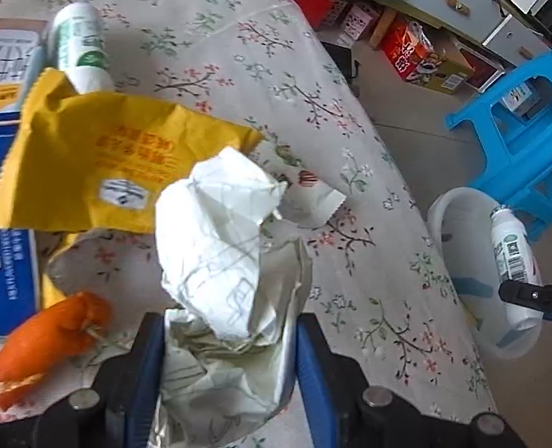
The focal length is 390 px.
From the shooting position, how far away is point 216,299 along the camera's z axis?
106mm

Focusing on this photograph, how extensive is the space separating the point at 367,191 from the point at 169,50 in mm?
186

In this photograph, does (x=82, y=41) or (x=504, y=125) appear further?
(x=504, y=125)

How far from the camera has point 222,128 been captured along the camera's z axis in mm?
189

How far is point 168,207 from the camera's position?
0.369 feet

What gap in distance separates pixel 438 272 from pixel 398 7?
93.9 cm

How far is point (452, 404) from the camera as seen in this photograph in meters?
0.232

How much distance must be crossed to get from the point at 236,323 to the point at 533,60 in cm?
115.0

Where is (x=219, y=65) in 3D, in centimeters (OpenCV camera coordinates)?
(-4.2, -12.5, 28.9)

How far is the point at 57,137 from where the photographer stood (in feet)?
0.465

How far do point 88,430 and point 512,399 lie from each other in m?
0.952

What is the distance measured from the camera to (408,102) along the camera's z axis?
41.58 inches

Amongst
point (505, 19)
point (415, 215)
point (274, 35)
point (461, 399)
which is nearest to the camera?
point (461, 399)

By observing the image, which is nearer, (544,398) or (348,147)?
(348,147)

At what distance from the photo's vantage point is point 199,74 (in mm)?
275

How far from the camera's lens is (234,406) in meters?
0.103

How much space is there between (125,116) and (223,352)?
0.116 metres

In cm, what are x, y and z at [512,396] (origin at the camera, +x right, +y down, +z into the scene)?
(55.7, 38.8, 72.1)

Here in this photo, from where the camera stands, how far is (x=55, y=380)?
14.6 centimetres

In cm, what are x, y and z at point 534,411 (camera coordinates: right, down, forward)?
(66.2, 45.6, 73.8)

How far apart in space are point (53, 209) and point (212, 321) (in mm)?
93

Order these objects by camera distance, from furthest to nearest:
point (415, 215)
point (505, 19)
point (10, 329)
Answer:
point (505, 19)
point (415, 215)
point (10, 329)

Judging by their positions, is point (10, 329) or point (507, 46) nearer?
point (10, 329)
